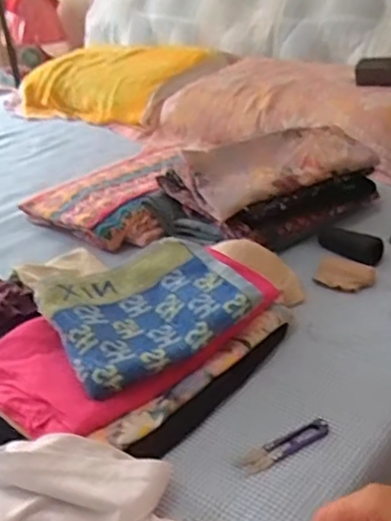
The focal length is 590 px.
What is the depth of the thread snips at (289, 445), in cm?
58.1
